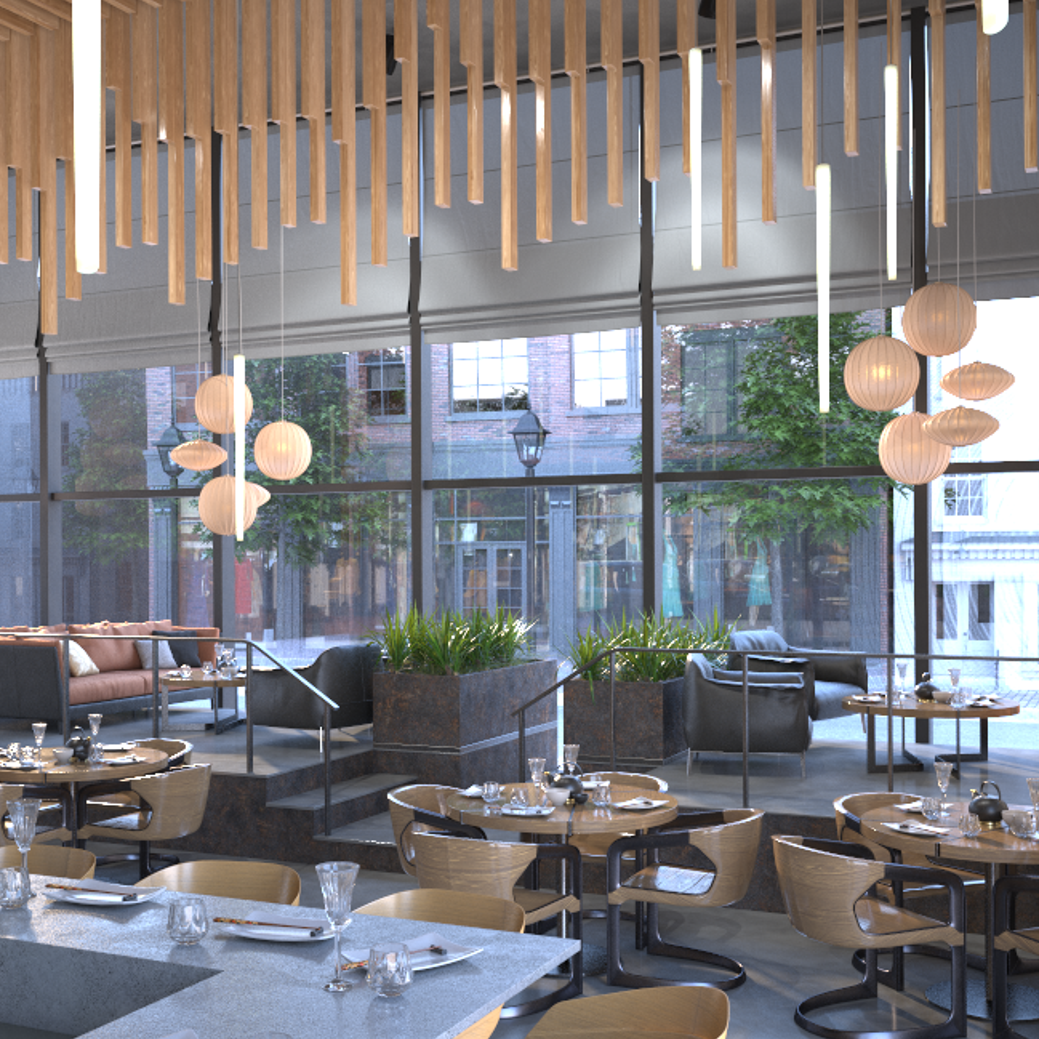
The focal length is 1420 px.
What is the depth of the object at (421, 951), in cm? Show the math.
Edge pixels: (342, 956), (482, 948)
True span: about 27.9 cm
Span in the image = sqrt((482 - 342)^2 + (956 - 948)^2) = 140 px
Depth = focal length * true span / span in the image = 1420 * 27.9 / 140 = 283.0 cm
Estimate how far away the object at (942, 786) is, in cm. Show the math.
Edge pixels: (951, 763), (942, 814)
True span: about 22.6 cm
Span in the image = sqrt((951 - 942)^2 + (814 - 763)^2) = 52 px
Depth = focal length * true span / span in the image = 1420 * 22.6 / 52 = 617.2 cm
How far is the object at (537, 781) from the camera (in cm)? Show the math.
Edge pixels: (536, 757), (536, 805)
True span: about 22.3 cm
Span in the image = 805 - 757 = 48 px
Depth = focal length * true span / span in the image = 1420 * 22.3 / 48 = 659.7 cm
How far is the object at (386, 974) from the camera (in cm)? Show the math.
Edge pixels: (389, 945), (389, 997)
True span: about 9.5 cm
Span in the image = 997 - 945 = 52 px
Depth = focal length * true span / span in the image = 1420 * 9.5 / 52 = 259.4 cm
